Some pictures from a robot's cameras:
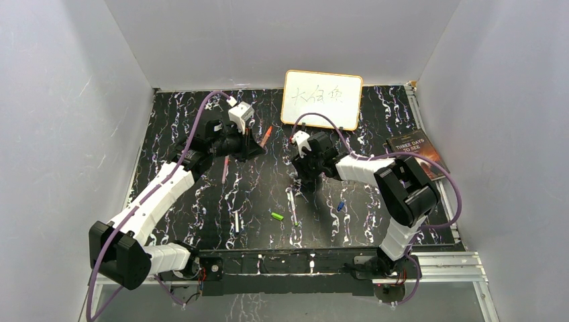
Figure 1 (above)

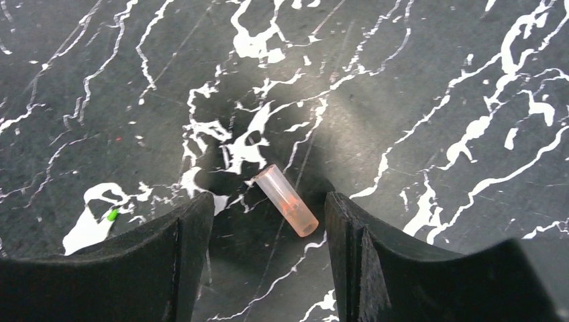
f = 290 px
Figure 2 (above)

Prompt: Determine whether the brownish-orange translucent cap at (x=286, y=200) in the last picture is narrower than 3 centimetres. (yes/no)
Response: yes

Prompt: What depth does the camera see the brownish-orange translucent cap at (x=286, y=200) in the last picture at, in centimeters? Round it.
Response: 15 centimetres

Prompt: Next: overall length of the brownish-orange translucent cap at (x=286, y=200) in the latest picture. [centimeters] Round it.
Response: 4 centimetres

